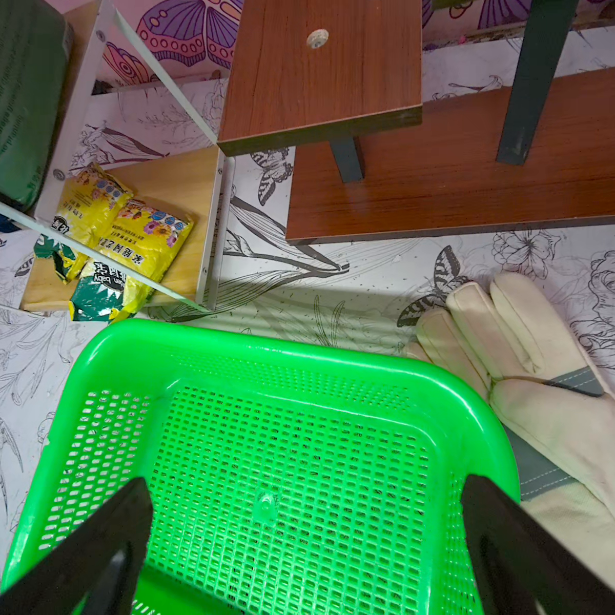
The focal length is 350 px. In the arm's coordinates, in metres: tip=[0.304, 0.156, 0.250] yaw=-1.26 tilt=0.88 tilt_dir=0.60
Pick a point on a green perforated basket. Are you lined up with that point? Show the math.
Green perforated basket: pixel (250, 340)
Spot straight below the gripper: (394, 462)
Error right in the image ≈ -0.095 m
Error up in the image ≈ 0.084 m
Image right, in the arm's axes = (cos(yaw), sin(yaw)) = (cos(-1.26), sin(-1.26)) = (0.306, -0.952)
Image up, in the arm's axes = (-sin(yaw), cos(yaw)) = (0.952, 0.306)
Move = error right · image right + error up · image up = -0.095 · (0.306, -0.952) + 0.084 · (0.952, 0.306) = (0.051, 0.116) m
Goal = tip + move = (0.304, 0.156) + (0.051, 0.116) = (0.355, 0.272) m
Length of the move = √(0.051² + 0.116²) = 0.127 m
Lined up (within 0.02 m)? 0.127 ≥ 0.02, so no
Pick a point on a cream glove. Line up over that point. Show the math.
Cream glove: pixel (570, 426)
Spot straight below the gripper: (394, 462)
Error right in the image ≈ 0.133 m
Error up in the image ≈ 0.027 m
Image right, in the arm's axes = (cos(yaw), sin(yaw)) = (cos(-1.26), sin(-1.26)) = (0.306, -0.952)
Image up, in the arm's axes = (-sin(yaw), cos(yaw)) = (0.952, 0.306)
Move = error right · image right + error up · image up = 0.133 · (0.306, -0.952) + 0.027 · (0.952, 0.306) = (0.066, -0.118) m
Goal = tip + move = (0.304, 0.156) + (0.066, -0.118) = (0.370, 0.038) m
Length of the move = √(0.066² + (-0.118)²) = 0.135 m
Lined up before moving (within 0.02 m)? 0.135 ≥ 0.02, so no
